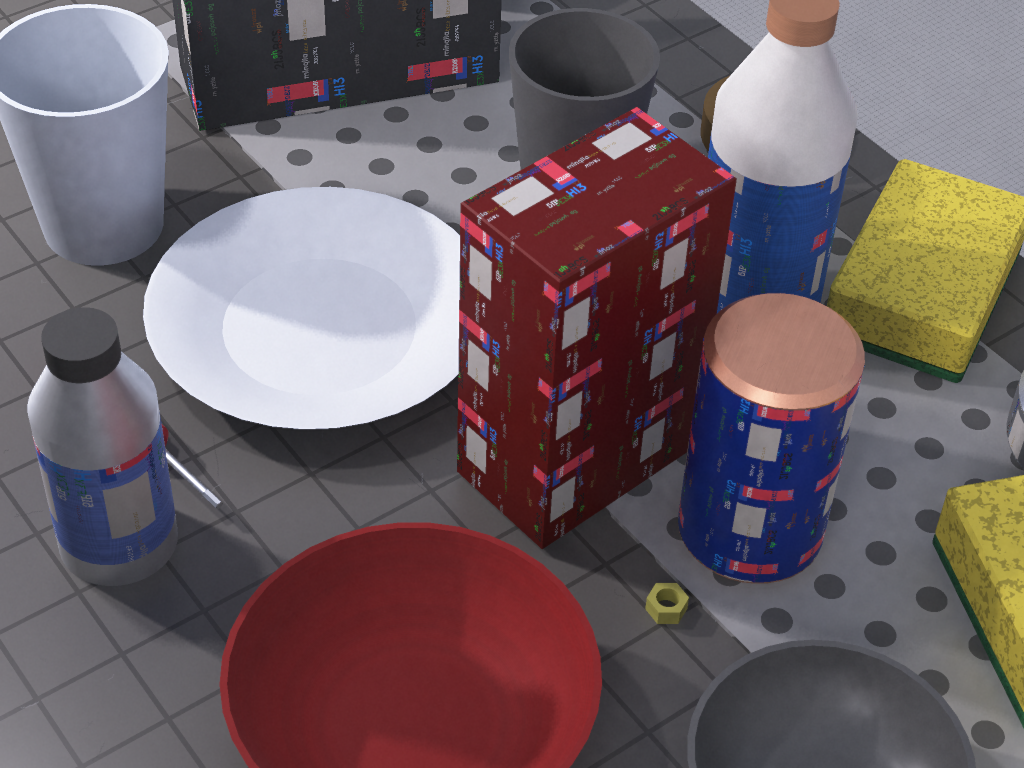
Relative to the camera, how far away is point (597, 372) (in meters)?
0.805

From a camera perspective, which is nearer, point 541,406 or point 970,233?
point 541,406

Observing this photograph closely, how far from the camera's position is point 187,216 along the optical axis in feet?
3.327

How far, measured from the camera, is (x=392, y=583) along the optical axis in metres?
0.828

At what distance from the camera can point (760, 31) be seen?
2.666 meters

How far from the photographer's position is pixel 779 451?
78.6 cm

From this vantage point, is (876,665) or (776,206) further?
(776,206)

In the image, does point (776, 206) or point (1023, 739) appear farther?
point (776, 206)

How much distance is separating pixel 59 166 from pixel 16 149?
26mm

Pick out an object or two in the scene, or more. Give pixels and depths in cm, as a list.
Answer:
- plate (309, 308): 96.0 cm
- bottle (784, 154): 85.3 cm

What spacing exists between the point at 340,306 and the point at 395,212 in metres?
0.062

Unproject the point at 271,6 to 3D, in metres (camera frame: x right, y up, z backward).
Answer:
(-0.126, 0.198, -1.012)

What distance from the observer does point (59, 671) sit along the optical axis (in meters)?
0.816

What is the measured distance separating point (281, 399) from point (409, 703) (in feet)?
0.582

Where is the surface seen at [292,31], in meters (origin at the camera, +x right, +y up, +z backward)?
(-0.117, 0.188, -1.028)

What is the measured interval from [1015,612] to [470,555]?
229 millimetres

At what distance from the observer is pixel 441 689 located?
31.92 inches

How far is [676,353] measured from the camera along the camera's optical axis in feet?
2.763
